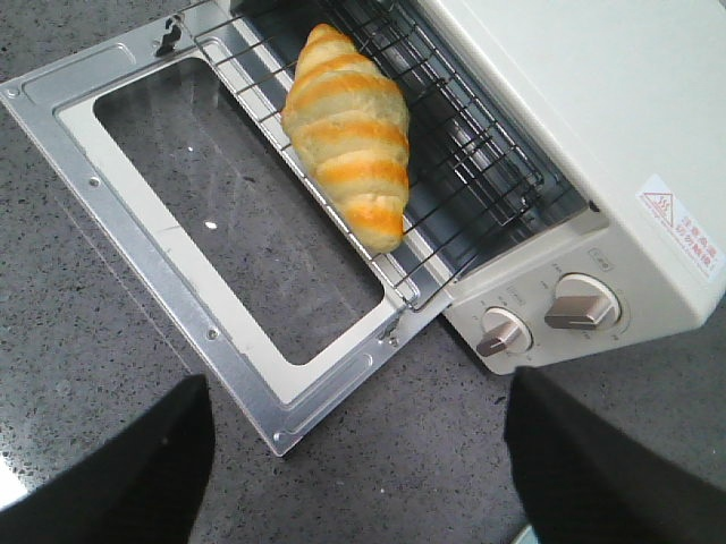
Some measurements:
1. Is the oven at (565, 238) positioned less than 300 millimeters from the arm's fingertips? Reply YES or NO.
YES
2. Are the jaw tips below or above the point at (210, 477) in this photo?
The jaw tips appear above the point at (210, 477) in the photo.
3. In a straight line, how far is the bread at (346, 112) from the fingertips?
That's about 245 millimeters.
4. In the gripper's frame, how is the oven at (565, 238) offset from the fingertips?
Go 108 millimeters to the right, 23 millimeters down and 184 millimeters forward.
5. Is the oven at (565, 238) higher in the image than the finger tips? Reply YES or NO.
YES.
